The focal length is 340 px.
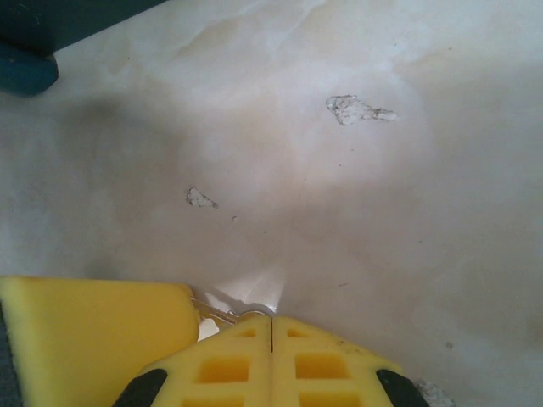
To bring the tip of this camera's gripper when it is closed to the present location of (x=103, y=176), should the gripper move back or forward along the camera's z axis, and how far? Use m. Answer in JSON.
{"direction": "forward", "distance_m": 0.026}

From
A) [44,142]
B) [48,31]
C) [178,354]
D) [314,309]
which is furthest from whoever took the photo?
[44,142]

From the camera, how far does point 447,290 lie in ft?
0.25

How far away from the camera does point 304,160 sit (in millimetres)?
88

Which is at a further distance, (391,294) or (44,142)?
(44,142)

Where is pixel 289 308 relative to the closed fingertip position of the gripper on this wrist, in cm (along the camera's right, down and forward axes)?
(0.4, -0.7, 0.1)

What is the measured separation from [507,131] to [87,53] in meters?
0.13

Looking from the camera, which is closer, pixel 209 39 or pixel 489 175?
pixel 489 175

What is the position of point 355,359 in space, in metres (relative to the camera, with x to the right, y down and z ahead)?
(0.017, 0.031, 0.067)

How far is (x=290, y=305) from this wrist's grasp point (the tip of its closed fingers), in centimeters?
0.9

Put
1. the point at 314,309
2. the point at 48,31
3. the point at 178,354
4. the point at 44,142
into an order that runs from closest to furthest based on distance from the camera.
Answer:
the point at 178,354 → the point at 314,309 → the point at 48,31 → the point at 44,142

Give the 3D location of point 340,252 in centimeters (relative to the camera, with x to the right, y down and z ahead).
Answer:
(1.8, 1.2, 8.6)

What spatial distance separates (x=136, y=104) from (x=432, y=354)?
11.3cm

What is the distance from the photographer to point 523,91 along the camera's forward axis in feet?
0.22

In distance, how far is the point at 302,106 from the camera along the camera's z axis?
8.6 cm

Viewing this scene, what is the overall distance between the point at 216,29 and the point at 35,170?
0.322 ft

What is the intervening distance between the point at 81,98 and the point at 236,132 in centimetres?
6.6

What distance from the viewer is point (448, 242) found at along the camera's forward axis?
76mm

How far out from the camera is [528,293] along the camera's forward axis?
0.231ft

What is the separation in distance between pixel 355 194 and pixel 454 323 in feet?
0.12

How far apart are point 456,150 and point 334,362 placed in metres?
0.05

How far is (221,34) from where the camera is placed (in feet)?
0.31

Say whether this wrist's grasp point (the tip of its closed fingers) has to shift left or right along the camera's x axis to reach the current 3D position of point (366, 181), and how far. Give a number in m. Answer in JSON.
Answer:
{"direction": "right", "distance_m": 0.023}

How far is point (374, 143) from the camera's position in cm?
8.0

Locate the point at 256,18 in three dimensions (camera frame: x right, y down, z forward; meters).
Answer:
(-0.004, -0.051, 0.089)

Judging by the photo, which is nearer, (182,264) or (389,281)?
(389,281)

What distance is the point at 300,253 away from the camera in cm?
9.1
